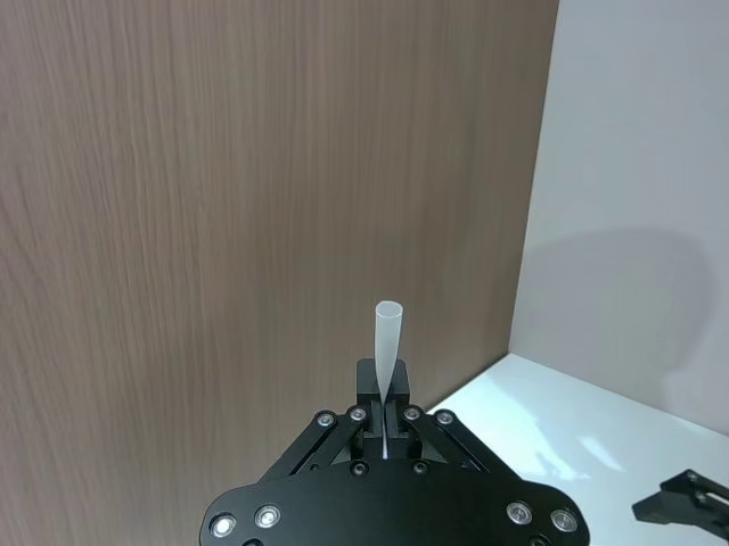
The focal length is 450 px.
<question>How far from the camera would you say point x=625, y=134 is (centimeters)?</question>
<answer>58.2</answer>
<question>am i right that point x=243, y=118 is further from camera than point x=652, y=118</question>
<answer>nope</answer>
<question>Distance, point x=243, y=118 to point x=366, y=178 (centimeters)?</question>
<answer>14.1</answer>
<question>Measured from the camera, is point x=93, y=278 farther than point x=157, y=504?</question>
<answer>nope</answer>
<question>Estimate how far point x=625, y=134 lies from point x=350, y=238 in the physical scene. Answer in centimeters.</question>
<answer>41.3</answer>
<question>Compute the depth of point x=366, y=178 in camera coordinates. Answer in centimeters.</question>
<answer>42.9</answer>
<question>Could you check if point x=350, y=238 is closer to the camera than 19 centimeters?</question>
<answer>nope</answer>
